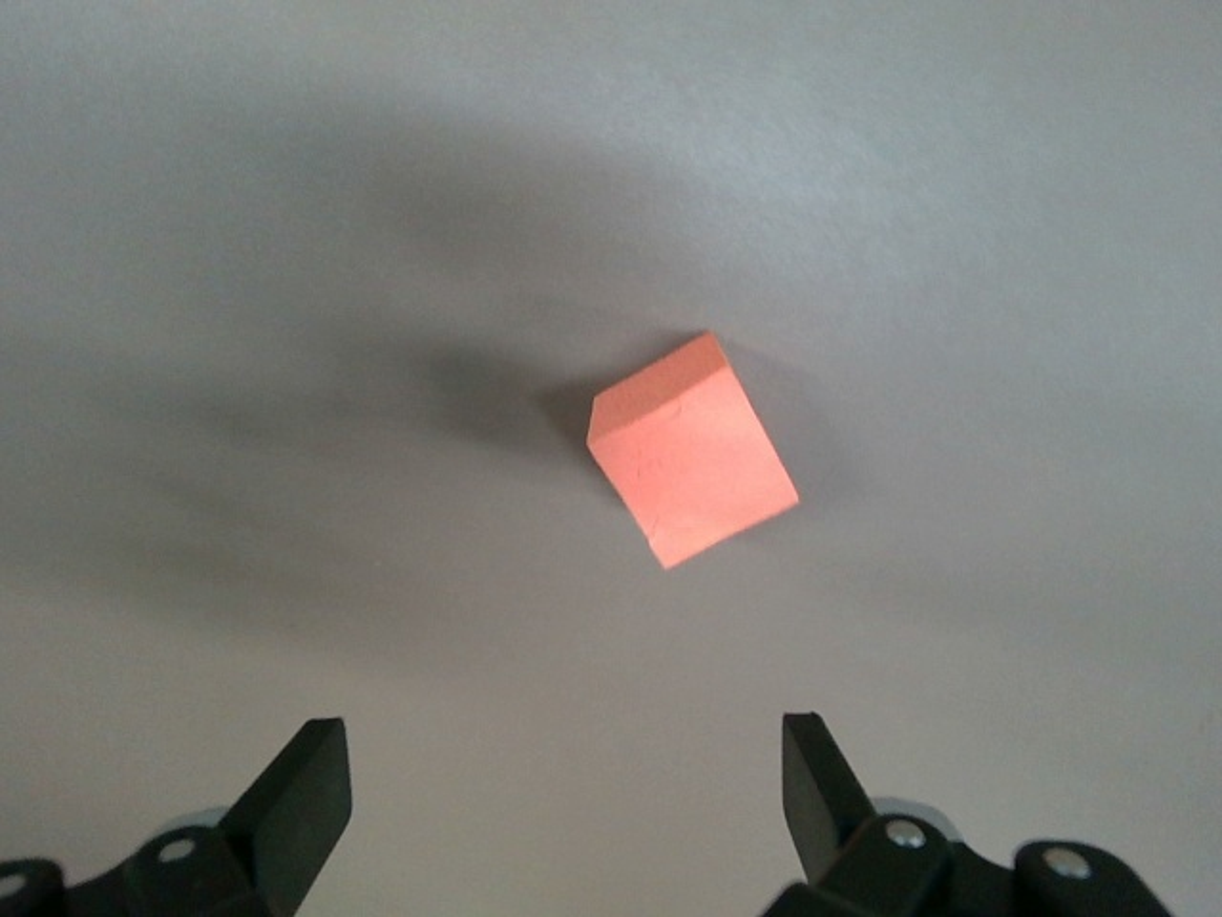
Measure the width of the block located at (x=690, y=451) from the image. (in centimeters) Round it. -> Probably around 6 cm.
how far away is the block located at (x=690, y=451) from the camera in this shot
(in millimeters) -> Looks like 275 mm.
